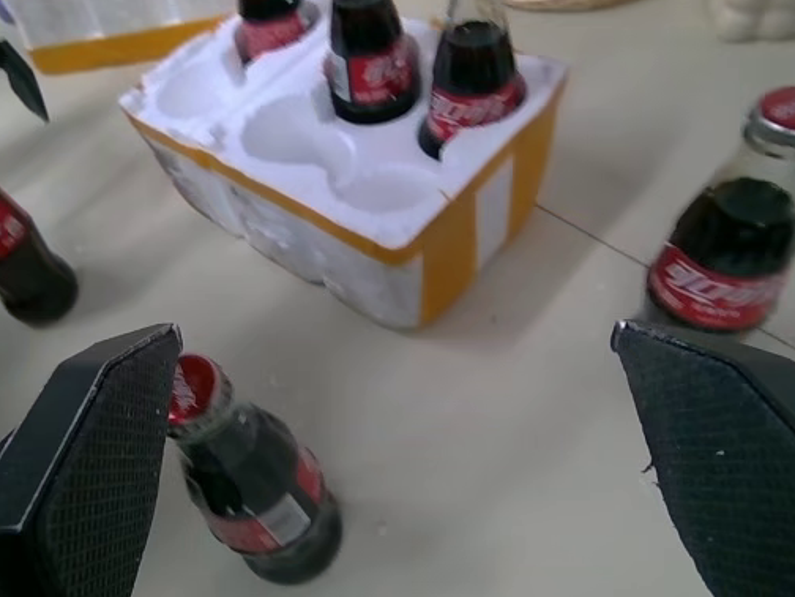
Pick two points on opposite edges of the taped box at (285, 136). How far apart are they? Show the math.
Actual size ~ 28.6 cm
Edges: (131, 90), (529, 211)
Size in pixels = sqrt((529 - 131)**2 + (211 - 90)**2) = 416 px
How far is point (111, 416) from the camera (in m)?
0.073
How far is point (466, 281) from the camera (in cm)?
39.8
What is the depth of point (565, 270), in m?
0.407
